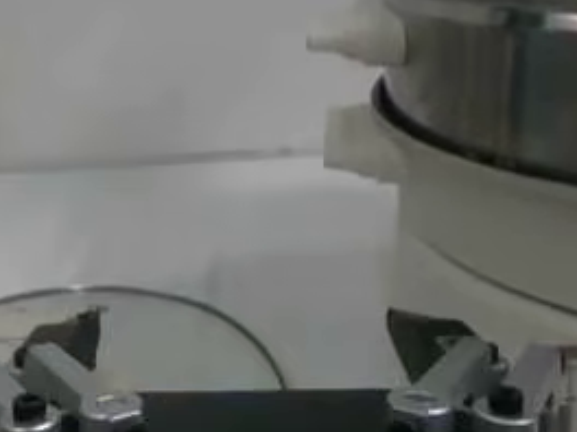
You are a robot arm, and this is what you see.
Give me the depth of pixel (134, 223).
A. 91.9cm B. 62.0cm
B. 62.0cm
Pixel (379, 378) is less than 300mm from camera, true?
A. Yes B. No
B. No
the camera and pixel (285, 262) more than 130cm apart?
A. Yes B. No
B. No
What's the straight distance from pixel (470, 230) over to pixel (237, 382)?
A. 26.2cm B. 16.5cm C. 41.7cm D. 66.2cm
B. 16.5cm
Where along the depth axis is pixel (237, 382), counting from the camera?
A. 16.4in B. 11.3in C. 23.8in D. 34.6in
A. 16.4in
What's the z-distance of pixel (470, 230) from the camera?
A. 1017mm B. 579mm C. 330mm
C. 330mm
